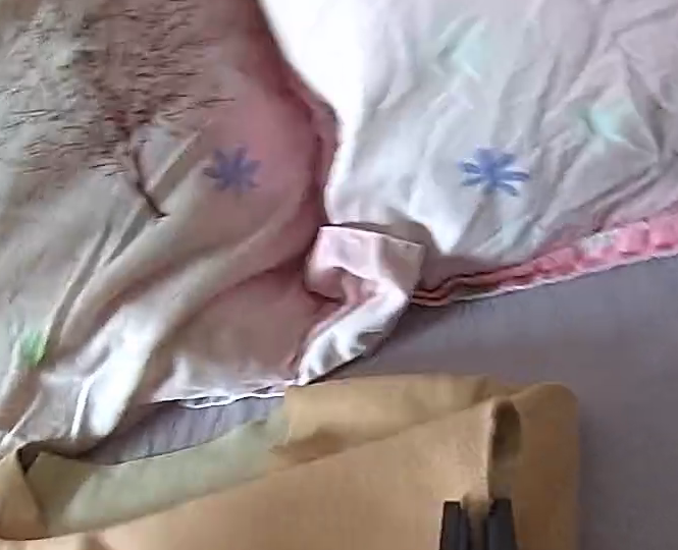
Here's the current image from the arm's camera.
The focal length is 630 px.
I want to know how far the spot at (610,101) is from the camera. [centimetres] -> Estimated at 19.9cm.
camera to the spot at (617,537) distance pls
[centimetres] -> It's roughly 16.9cm from the lens.
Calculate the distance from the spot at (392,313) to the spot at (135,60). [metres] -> Roughly 0.160m.
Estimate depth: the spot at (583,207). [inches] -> It's about 9.3in away.
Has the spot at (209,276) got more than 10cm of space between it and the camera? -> Yes.
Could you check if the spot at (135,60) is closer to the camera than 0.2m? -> No.
